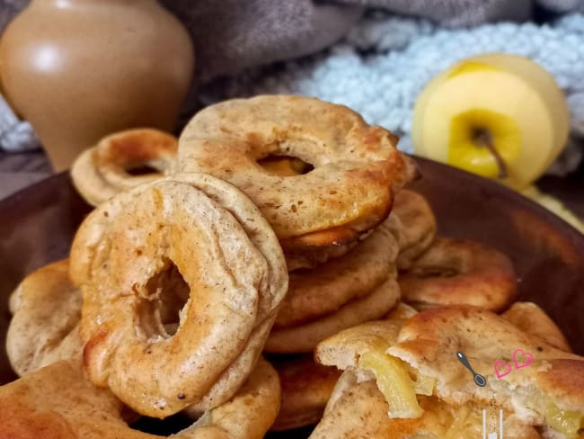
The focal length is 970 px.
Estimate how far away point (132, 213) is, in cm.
30.8
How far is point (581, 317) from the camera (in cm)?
34.0
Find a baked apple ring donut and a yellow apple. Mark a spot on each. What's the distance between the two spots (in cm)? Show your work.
Baked apple ring donut: at (209, 274), depth ≈ 28.5 cm
Yellow apple: at (492, 119), depth ≈ 44.7 cm
Gap in the image plane ≈ 13.3 cm
Depth gap = 44.7 − 28.5 = 16.2 cm
Total distance = √(gap in the image plane² + depth gap²) = √(13.3² + 16.2²) = 21.0 cm
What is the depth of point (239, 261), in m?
0.283
